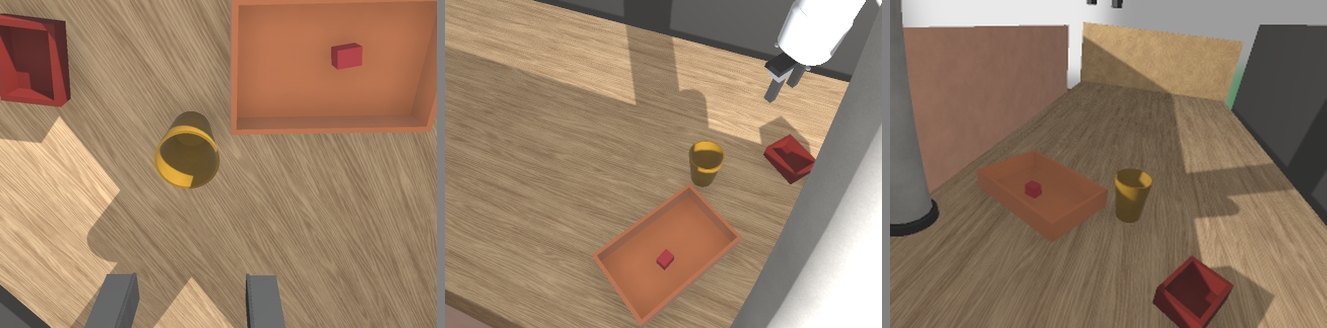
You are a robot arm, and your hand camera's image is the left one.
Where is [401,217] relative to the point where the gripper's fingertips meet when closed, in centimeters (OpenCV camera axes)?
(28.7, 4.6, 44.9)

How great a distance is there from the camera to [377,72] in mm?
444

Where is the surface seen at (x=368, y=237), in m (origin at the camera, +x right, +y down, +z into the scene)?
(0.238, 0.116, 0.571)

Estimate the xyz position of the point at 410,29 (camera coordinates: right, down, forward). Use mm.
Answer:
(222, -157, 420)

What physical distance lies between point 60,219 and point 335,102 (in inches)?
17.23

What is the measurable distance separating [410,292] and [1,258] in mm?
701

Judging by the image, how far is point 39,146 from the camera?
489mm

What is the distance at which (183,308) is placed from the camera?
64.5 centimetres

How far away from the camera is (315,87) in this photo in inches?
17.76

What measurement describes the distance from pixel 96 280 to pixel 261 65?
451mm

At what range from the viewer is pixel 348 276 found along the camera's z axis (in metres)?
0.61

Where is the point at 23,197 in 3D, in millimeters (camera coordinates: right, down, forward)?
(-293, 51, 529)

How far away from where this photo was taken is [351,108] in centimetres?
46.5

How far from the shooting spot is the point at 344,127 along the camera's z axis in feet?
1.43

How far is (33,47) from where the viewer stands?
423 mm

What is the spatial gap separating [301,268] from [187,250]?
0.633ft

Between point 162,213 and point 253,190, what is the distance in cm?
14.4

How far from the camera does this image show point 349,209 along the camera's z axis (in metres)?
0.54

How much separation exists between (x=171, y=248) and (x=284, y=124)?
278 mm
